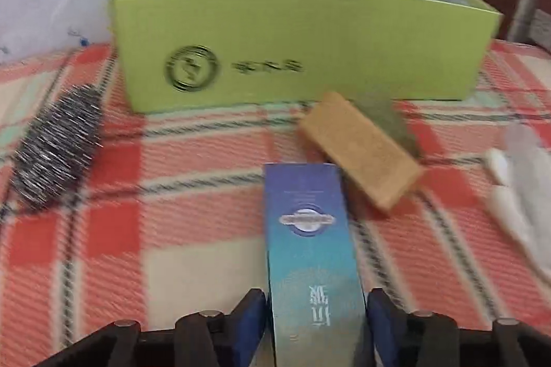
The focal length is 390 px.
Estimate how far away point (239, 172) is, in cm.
22.1
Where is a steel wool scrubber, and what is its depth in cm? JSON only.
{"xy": [58, 148], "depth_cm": 17.3}
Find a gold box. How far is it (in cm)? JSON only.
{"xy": [360, 158], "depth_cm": 20.7}
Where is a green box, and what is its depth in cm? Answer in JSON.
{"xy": [303, 70], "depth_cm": 25.6}
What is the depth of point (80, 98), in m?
0.183
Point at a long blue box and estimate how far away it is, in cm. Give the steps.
Location: (313, 268)
Opposite edges: (269, 289), (360, 278)
Span in pixels = √((360 − 269)² + (289 − 278)²) = 92 px
Physical span ≈ 3.4 cm
Depth = focal length × physical span ÷ span in pixels = 390 × 3.4 ÷ 92 = 14.4 cm
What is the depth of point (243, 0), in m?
0.205
